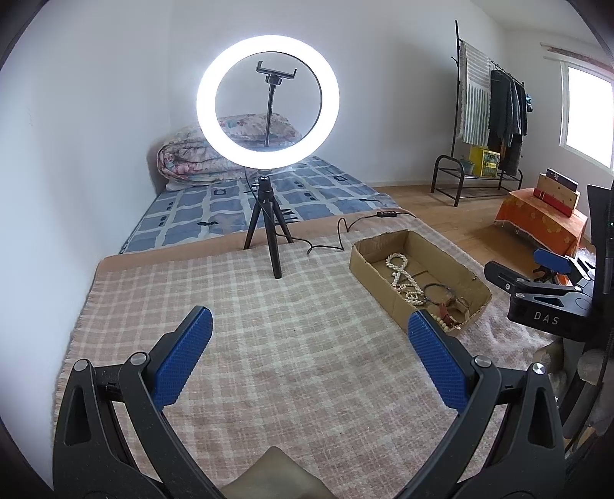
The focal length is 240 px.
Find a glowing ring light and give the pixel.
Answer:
[268, 102]

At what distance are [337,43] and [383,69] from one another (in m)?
0.436

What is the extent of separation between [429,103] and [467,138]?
1.601ft

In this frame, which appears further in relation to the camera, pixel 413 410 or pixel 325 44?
pixel 325 44

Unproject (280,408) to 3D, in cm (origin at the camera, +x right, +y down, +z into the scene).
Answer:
(-3.5, 21.2, 24.7)

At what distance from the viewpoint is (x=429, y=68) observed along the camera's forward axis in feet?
4.987

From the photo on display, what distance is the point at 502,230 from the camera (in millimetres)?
1351

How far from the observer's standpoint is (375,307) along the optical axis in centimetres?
39.9

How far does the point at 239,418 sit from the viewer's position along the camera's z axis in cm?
23.0

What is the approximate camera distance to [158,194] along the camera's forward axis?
1048mm

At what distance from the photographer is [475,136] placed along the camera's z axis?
5.146 feet

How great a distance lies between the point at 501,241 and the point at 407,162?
1.124 meters

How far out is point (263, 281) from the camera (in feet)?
1.524

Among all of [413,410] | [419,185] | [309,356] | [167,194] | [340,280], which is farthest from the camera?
[419,185]

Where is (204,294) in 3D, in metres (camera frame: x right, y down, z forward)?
(-0.203, 0.103, 0.426)

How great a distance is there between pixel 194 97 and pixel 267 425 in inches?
66.87

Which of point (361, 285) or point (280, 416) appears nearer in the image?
point (280, 416)

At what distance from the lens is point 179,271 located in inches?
18.91
